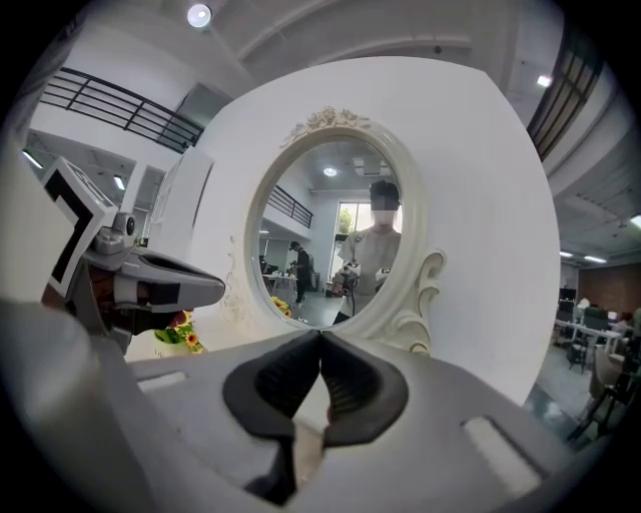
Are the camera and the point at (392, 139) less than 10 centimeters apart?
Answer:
nope
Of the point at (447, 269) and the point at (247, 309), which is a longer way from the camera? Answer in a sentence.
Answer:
The point at (247, 309) is deeper.
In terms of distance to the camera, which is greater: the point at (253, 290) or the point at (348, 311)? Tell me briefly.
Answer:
Looks like the point at (253, 290).
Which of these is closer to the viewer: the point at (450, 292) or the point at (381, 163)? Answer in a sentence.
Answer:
The point at (450, 292) is the nearer one.
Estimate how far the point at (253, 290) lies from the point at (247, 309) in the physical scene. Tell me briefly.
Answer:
~6.6 centimeters
